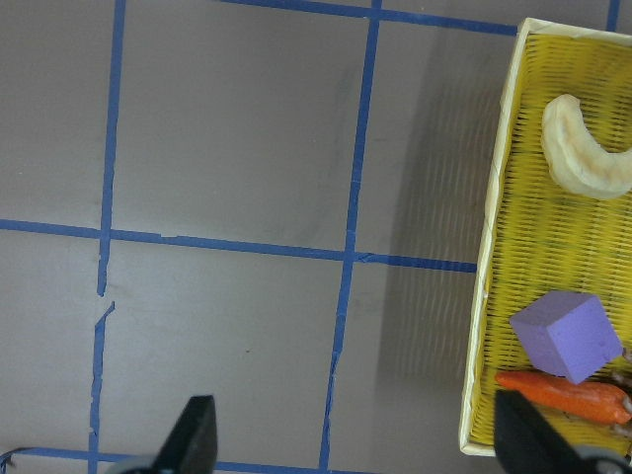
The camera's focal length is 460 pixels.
The camera sees the spot at (241, 89) at a depth of 17.5 in.
The depth of the spot at (44, 47) is 17.1 in.
From the viewpoint of this photo, the spot at (434, 29) is 17.5 in away.
